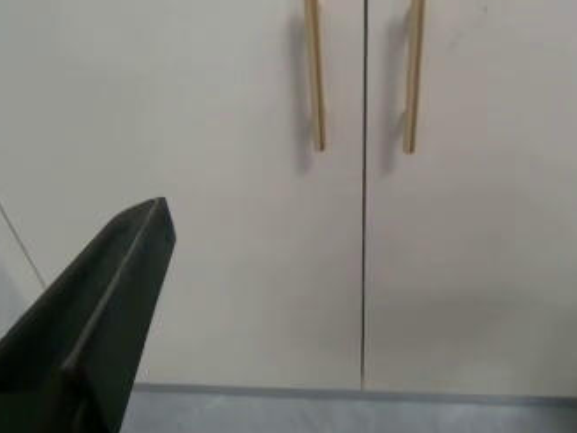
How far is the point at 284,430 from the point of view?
857 mm

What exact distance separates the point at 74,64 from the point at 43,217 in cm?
19.7

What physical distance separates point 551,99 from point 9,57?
1.449ft

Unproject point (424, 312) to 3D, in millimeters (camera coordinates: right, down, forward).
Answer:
(163, 113, 667)

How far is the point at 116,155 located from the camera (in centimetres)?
55.3

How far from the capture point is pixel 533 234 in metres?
0.56

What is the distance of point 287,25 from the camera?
1.451 ft

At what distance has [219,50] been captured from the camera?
46.4 cm

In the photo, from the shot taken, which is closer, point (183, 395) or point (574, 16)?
point (574, 16)

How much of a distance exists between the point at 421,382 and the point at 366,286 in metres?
0.22

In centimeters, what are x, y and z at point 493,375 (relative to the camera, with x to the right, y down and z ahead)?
(27.8, 21.5, 74.8)

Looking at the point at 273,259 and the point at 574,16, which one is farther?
the point at 273,259

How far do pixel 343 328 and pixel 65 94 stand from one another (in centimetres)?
40.0

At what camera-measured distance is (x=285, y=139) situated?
0.52 meters

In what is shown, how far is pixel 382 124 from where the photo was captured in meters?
0.49

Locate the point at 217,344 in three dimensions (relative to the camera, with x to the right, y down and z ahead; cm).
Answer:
(-8.9, 16.4, 74.9)

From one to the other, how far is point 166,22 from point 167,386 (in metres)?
0.62

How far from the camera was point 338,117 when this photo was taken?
0.49 meters

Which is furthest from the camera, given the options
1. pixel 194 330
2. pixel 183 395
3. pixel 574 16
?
pixel 183 395

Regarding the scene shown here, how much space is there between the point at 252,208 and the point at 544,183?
0.922ft

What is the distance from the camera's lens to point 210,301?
68.9cm

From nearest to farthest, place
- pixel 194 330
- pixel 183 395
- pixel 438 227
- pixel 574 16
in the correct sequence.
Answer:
pixel 574 16
pixel 438 227
pixel 194 330
pixel 183 395

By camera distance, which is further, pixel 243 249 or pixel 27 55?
pixel 243 249
